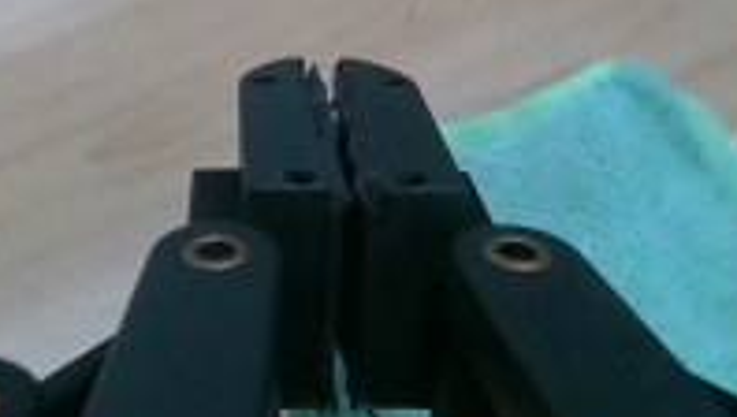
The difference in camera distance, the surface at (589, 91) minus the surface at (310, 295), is 20 cm.
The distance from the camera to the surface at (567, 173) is 27 cm.
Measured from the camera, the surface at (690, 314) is 26 cm away.
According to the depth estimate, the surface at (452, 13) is 30 cm from the camera.
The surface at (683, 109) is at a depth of 30 cm.
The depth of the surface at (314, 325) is 9 cm.
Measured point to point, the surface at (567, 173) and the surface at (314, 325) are 20 cm apart.
